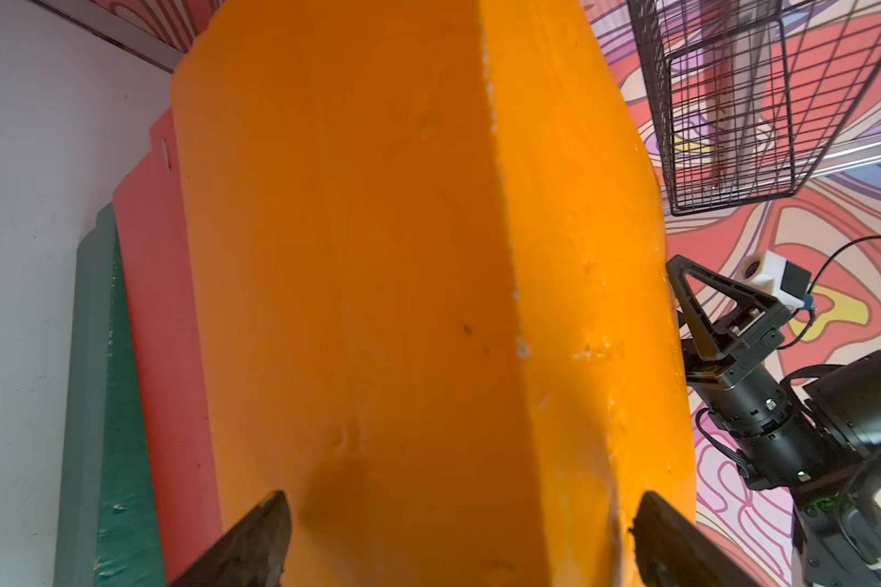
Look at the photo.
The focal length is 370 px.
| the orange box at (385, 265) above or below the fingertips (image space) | Above. |
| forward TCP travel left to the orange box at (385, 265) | 0.010 m. |
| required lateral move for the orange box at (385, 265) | Left. |
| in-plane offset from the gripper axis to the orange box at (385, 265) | Left: 0.015 m, up: 0.060 m. |
